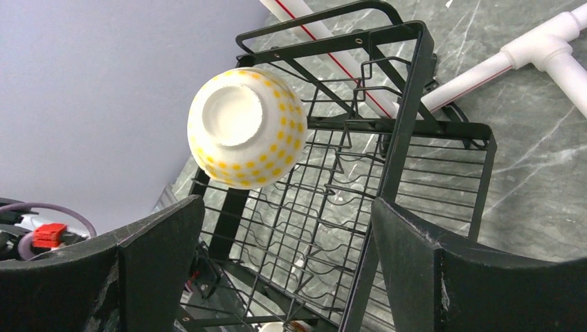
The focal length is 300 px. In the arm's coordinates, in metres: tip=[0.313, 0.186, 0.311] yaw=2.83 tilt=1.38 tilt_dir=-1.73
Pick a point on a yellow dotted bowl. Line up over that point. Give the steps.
Yellow dotted bowl: at (247, 122)
Going straight down, the gripper lands at: (451, 266)
Gap right in the picture ≈ -0.068 m
Gap up in the picture ≈ 0.091 m
Picture right, in the arm's axes = (cos(yaw), sin(yaw)) = (cos(2.83), sin(2.83)) = (-0.952, 0.307)
Picture up, in the arm's axes = (-sin(yaw), cos(yaw)) = (-0.307, -0.952)
Move = gap right · picture right + gap up · picture up = -0.068 · (-0.952, 0.307) + 0.091 · (-0.307, -0.952) = (0.037, -0.108) m
New position = tip + move = (0.313, 0.186) + (0.037, -0.108) = (0.350, 0.078) m
Length of the move = √(0.037² + (-0.108)²) = 0.114 m
Lined up before moving (within 0.02 m)? 0.114 ≥ 0.02, so no
